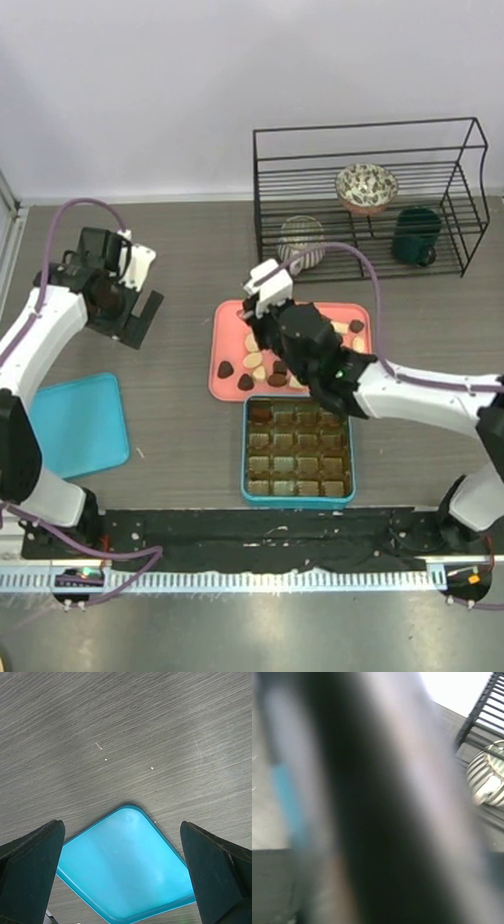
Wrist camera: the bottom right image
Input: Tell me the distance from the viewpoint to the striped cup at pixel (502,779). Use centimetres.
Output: 28.6 centimetres
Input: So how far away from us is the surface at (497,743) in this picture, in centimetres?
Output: 32.3 centimetres
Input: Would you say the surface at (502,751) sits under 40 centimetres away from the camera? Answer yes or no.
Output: Yes
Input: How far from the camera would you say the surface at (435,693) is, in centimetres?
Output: 50.6 centimetres
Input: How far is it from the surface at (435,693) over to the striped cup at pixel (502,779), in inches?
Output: 12.7 inches
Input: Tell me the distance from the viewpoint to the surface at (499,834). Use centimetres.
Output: 34.2 centimetres
